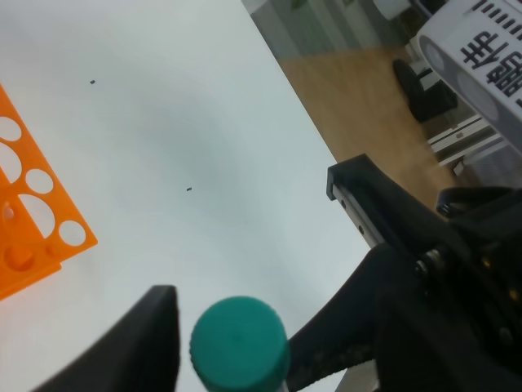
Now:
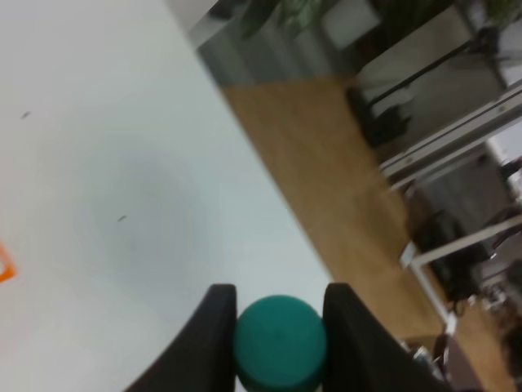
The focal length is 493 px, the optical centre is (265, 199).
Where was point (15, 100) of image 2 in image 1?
[83, 65]
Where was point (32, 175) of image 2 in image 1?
[102, 143]
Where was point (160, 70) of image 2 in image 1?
[221, 37]
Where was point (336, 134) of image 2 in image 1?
[383, 108]
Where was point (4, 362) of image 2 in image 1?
[81, 331]
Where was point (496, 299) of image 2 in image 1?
out of view
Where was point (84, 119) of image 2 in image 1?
[150, 87]
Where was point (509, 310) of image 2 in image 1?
out of view
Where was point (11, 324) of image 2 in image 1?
[87, 293]
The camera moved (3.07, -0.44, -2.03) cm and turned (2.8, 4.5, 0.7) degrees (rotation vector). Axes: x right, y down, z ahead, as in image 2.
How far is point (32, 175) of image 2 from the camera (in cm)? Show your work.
Same point in image 1: (102, 143)
Lens distortion: small
With the camera's turn undone = (102, 143) rotated by (-2.8, -4.5, -0.7) degrees = (58, 168)
Parallax in x = 58 - 32 = 26 px
Pixels from centre = 58 - 265 = -207 px
Depth = (focal length * move right - pixels from centre * move ahead) / parallax = (493 * 3.07 - (-207) * (-2.03)) / 26 = (1513.51 - 420.21) / 26 = 1093.3 / 26 = 42.0 cm
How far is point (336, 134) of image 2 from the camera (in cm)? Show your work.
Same point in image 1: (383, 108)
Lens distortion: small
With the camera's turn undone = (383, 108) rotated by (-2.8, -4.5, -0.7) degrees = (341, 133)
Parallax in x = 341 - 336 = 5 px, too small to triangulate
Depth ~ 355.5 cm
